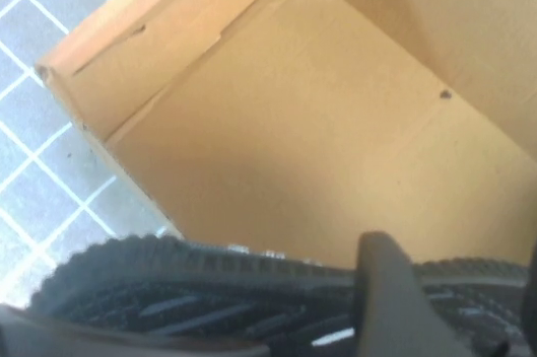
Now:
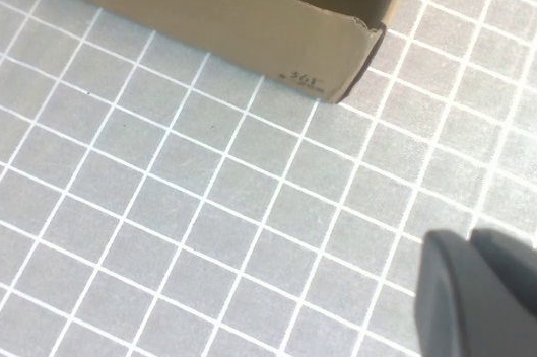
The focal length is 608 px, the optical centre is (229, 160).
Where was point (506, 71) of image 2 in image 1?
out of view
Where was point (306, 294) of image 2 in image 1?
out of view
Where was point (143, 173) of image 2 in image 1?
out of view
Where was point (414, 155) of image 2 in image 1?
out of view
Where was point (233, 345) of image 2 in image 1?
out of view
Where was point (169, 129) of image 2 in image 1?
out of view
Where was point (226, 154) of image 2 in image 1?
out of view
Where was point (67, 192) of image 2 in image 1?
out of view
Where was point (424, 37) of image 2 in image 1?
out of view
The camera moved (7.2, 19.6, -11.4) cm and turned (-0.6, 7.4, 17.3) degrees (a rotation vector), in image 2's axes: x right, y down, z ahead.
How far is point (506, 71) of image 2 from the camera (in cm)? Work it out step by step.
Match in image 1: out of view, so can't triangulate
Depth ≈ 50.4 cm
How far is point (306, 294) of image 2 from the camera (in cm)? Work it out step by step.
Match in image 1: out of view, so can't triangulate
Depth ≈ 44.4 cm
